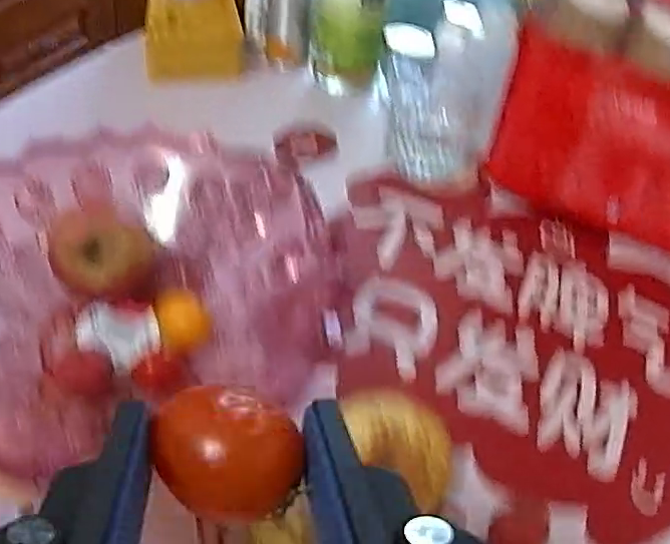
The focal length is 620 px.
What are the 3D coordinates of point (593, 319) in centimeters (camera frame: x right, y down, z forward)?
(19.5, 3.5, 43.1)

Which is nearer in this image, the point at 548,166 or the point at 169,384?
the point at 169,384

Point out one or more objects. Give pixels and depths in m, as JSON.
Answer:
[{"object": "small red tomato", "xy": [226, 451], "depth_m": 0.102}]

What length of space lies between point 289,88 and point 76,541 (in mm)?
586

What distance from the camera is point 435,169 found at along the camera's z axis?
52.5 cm

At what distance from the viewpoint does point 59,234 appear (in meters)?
0.344

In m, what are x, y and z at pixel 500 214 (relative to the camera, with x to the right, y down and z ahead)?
(0.141, -0.047, 0.503)

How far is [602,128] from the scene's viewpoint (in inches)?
17.42

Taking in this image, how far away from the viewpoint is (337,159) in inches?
20.87

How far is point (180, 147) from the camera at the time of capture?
16.20 inches

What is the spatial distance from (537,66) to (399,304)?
214mm

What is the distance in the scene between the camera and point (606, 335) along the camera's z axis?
16.54 inches

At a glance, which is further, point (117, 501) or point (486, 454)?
point (486, 454)

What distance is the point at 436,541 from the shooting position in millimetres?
77

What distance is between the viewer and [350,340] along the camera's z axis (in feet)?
1.280

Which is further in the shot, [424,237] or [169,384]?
[424,237]

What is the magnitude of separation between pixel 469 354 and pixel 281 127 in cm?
28.3

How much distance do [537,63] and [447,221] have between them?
5.72 inches
